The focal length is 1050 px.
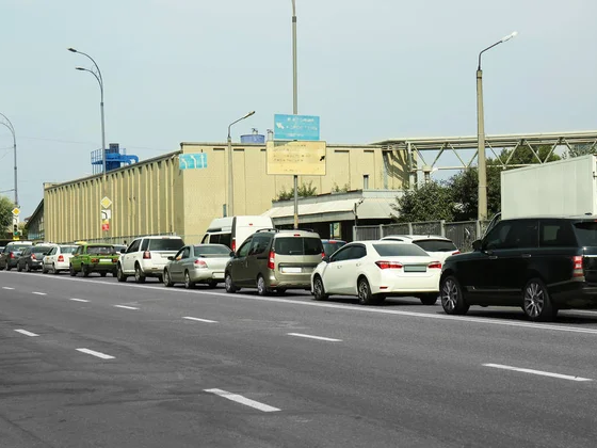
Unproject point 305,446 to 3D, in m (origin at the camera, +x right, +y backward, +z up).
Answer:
(0.05, -6.97, -1.48)

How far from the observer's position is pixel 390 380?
10.3 meters

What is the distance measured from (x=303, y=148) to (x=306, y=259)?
18.4 meters

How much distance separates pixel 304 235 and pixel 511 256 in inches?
438

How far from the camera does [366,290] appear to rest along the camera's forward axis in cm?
2265

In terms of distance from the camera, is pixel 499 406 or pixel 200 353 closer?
pixel 499 406

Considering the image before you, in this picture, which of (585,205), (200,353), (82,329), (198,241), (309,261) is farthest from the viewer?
(198,241)

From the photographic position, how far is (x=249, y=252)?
28925 mm

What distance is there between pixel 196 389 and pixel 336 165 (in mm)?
70165

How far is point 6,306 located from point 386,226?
882 inches

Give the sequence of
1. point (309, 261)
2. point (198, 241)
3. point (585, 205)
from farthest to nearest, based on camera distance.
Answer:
point (198, 241) → point (309, 261) → point (585, 205)

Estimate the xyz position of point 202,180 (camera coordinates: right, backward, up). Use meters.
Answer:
(-6.87, -74.51, 3.07)

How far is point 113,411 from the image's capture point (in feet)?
28.5

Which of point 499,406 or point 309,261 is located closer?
point 499,406

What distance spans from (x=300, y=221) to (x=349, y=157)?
1558cm

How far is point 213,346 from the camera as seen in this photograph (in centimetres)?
1402

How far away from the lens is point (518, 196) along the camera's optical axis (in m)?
26.6

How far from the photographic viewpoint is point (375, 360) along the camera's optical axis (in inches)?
475

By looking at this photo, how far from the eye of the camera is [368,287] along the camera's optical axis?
887 inches

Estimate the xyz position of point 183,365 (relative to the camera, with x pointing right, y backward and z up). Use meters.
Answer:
(-1.30, -11.85, -1.60)

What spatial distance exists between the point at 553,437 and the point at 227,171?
226 feet

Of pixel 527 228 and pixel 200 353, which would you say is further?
pixel 527 228

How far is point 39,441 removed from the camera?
7.42 metres
